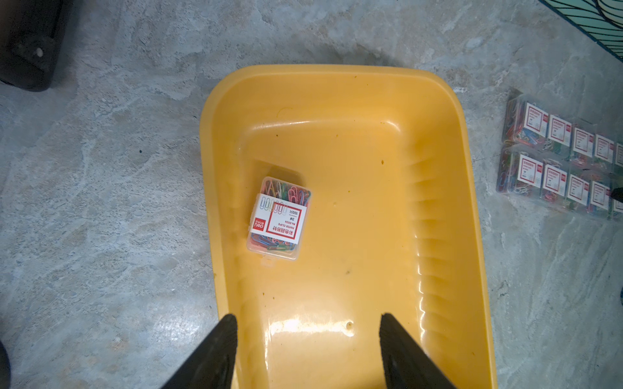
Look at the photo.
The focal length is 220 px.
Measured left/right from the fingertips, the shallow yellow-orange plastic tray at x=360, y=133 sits 0.06 metres to the right.
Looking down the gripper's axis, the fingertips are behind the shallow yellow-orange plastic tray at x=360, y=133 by 0.21 metres.
